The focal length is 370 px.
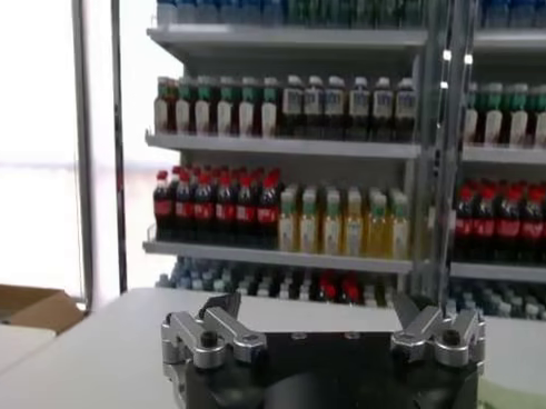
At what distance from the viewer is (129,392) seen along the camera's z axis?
0.417 m

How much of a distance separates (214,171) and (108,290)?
45.26 inches

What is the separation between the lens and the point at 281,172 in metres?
1.481

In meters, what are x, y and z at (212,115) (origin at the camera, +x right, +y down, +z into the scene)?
(-0.196, -0.295, 1.234)

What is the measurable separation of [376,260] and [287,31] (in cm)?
77.6

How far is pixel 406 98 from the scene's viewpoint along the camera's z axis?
1114 millimetres

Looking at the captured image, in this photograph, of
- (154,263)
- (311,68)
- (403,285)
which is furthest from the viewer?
(154,263)

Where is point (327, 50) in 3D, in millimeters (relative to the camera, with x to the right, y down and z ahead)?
(190, -530, 1262)

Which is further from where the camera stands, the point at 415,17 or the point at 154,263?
the point at 154,263

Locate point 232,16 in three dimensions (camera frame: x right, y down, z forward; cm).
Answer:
(-12.9, -61.7, 121.9)

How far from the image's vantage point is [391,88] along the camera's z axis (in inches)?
44.78

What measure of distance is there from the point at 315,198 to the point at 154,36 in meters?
0.759

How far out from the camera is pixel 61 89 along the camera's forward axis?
1949 mm

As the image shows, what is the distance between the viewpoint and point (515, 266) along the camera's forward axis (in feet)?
3.540

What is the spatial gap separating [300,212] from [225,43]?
0.622m

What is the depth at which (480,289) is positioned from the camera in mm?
1240

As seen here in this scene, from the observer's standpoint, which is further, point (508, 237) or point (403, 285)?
point (403, 285)

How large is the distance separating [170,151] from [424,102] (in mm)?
1186

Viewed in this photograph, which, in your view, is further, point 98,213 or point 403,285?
point 98,213

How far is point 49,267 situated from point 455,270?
6.835 ft

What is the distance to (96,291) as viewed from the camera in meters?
2.081

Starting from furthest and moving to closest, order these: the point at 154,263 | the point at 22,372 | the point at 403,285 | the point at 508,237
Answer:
the point at 154,263 > the point at 403,285 > the point at 508,237 > the point at 22,372

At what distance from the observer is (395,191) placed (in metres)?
1.220
